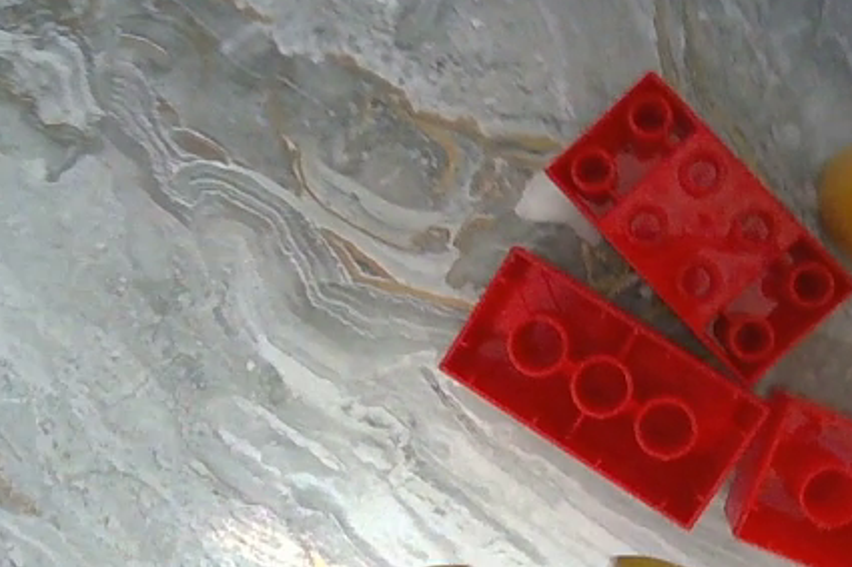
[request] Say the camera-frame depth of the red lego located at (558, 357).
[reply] 0.169 meters
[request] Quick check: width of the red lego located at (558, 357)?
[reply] 0.031 meters
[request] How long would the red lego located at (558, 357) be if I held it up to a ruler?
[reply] 0.063 meters
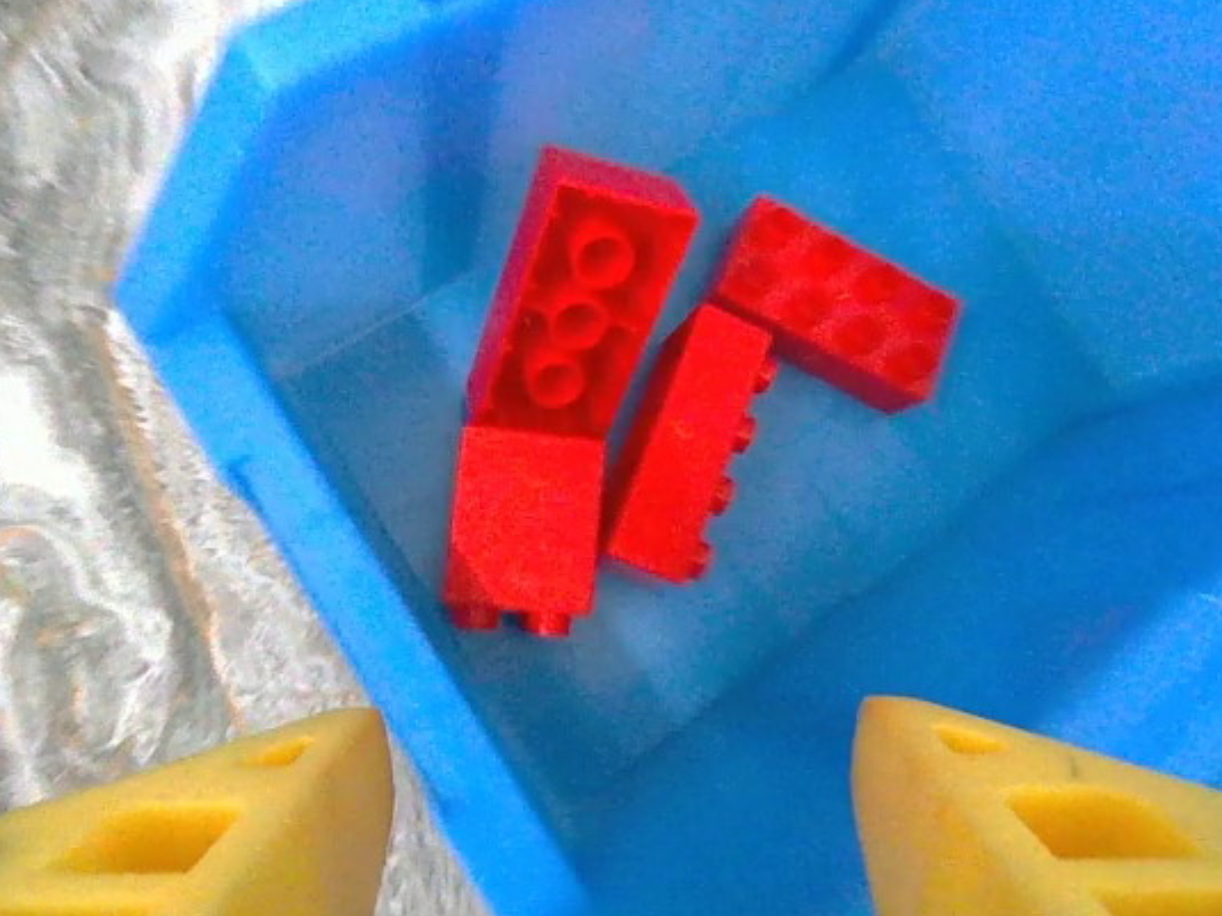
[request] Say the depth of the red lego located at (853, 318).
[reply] 0.234 meters
